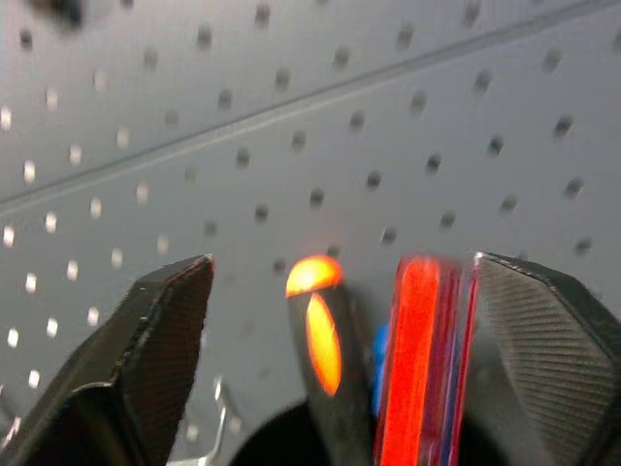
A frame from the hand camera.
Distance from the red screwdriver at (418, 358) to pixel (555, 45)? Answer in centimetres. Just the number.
14.7

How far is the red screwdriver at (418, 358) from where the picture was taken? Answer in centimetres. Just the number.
12.3

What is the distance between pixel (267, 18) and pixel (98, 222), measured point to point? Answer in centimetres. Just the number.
14.1

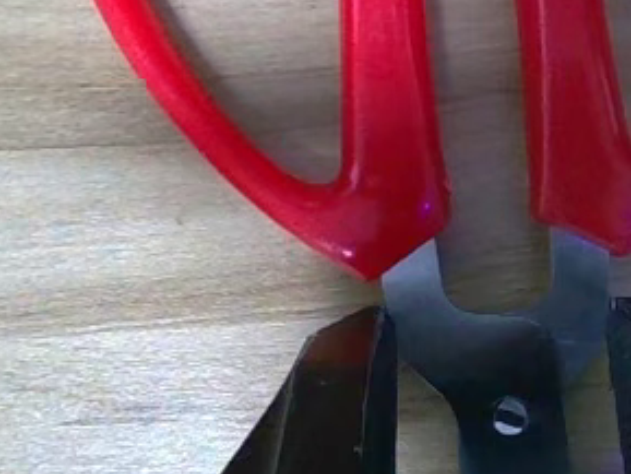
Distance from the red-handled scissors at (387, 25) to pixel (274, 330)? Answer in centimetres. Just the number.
3.8

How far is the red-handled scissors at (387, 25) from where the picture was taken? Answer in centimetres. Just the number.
9.7

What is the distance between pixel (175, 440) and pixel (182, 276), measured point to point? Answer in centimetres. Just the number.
2.0

